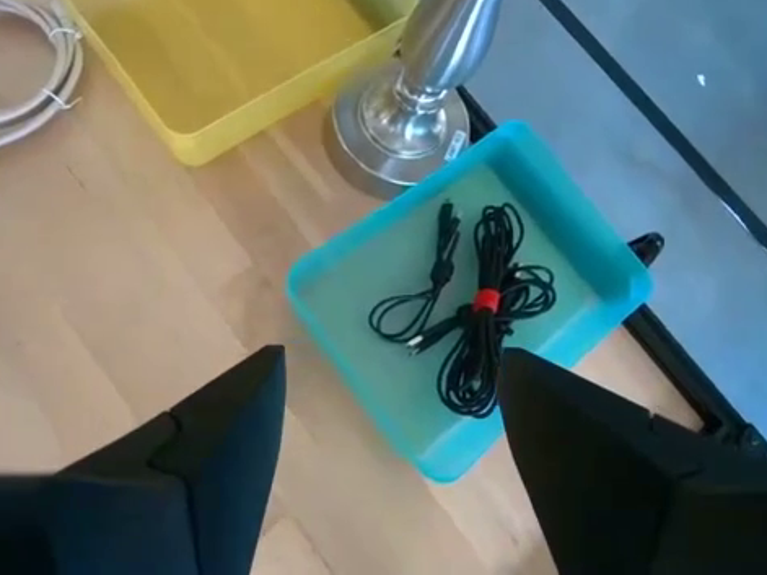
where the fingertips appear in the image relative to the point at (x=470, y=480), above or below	above
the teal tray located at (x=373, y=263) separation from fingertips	347 mm
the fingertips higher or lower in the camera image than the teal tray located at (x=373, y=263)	lower
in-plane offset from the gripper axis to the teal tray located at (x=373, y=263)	right 10 mm, then down 90 mm
